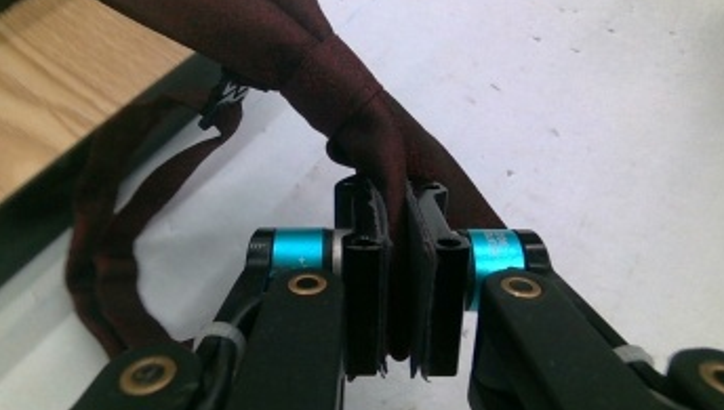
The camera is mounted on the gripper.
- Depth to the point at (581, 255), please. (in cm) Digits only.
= 17.6
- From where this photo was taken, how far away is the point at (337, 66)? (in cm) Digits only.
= 8.2
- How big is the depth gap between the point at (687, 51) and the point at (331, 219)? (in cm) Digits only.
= 6.5
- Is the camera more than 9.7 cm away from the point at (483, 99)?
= yes
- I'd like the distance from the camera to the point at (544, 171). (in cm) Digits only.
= 19.1
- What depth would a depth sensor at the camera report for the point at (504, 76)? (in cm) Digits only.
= 21.2
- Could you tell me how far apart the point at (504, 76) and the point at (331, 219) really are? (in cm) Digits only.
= 10.9
